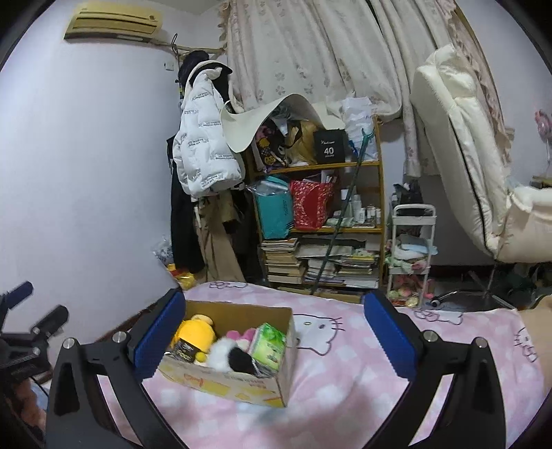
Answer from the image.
(1) Would you say pixel (267, 75) or pixel (249, 391) is farther from the camera?
Solution: pixel (267, 75)
(2) What's the range from the camera to pixel (273, 255) (m)?
Solution: 1.205 m
(3) Camera distance of pixel (129, 321) (m)?
Solution: 1.003 m
